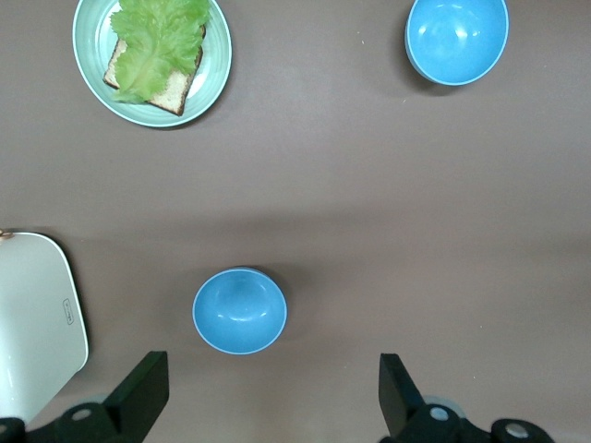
[request] In the real world, how wide is the blue bowl at pixel <238, 306>? [cm] Number only.
[reply] 13
[request] Need depth of the blue bowl at pixel <238, 306> from the camera. [cm] Number only.
[reply] 56
